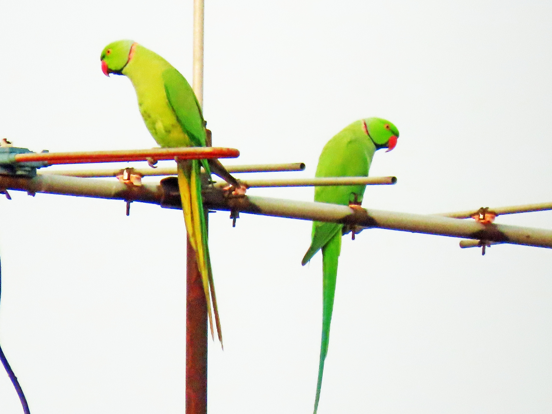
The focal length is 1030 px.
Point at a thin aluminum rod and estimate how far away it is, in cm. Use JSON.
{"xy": [173, 171], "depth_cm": 124.8}
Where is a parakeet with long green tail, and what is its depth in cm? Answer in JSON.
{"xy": [171, 131], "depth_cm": 142.5}
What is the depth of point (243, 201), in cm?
117.2
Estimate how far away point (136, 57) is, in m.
1.512
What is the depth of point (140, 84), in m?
1.476
